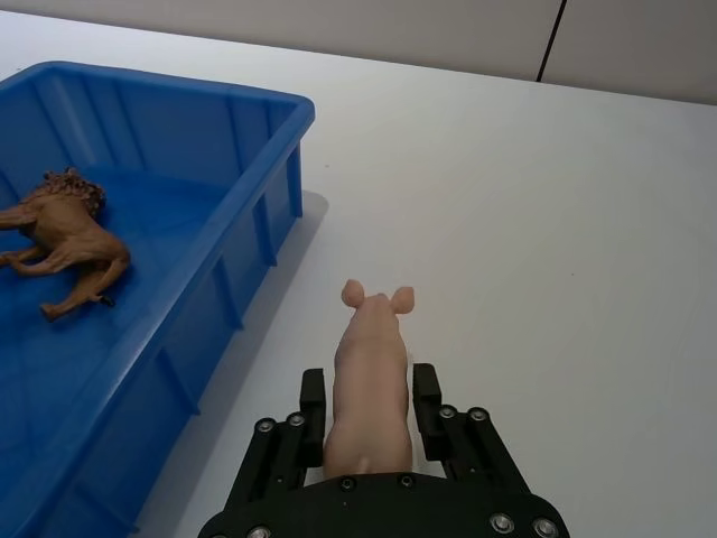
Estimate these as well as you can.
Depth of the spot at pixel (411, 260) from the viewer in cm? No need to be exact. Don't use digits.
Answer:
Twenty-eight centimetres
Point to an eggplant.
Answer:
Not visible
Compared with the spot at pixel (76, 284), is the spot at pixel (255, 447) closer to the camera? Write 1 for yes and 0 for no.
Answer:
1
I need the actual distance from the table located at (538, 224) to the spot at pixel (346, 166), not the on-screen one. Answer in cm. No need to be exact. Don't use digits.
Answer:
Fifteen centimetres
